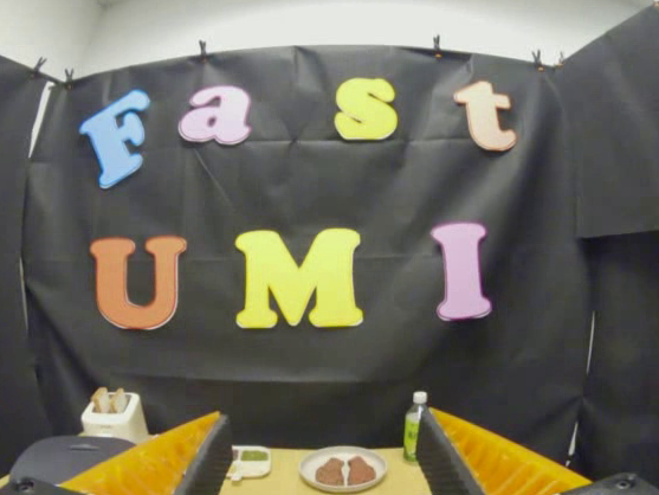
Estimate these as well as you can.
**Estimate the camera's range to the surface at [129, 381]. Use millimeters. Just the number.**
959

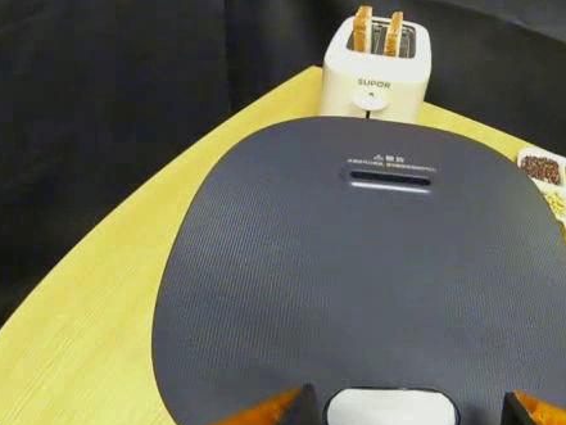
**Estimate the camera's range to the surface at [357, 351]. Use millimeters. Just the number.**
156

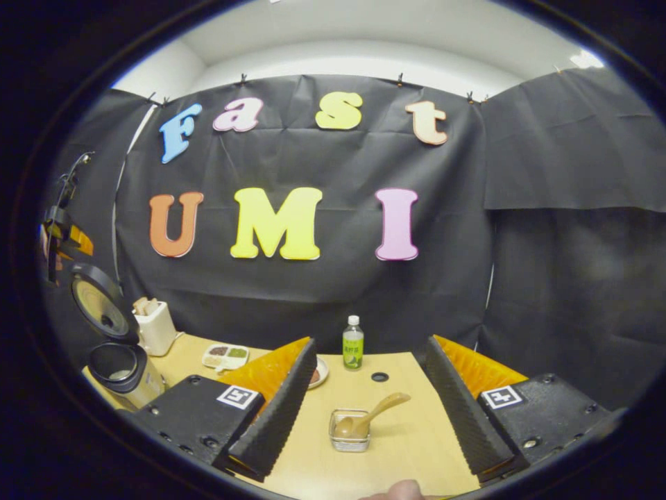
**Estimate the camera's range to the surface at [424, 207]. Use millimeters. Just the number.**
811

